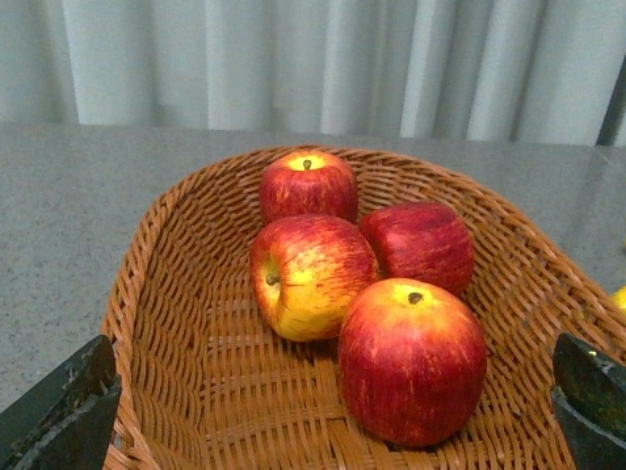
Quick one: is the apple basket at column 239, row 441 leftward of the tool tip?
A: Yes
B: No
A

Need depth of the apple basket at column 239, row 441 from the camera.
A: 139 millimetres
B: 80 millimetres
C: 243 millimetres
C

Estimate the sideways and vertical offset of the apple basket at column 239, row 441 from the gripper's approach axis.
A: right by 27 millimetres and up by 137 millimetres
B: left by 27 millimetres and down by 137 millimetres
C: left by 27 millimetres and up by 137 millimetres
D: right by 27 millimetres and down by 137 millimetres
B

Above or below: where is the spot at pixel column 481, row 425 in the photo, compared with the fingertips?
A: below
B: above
A

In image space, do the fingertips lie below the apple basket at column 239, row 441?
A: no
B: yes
A

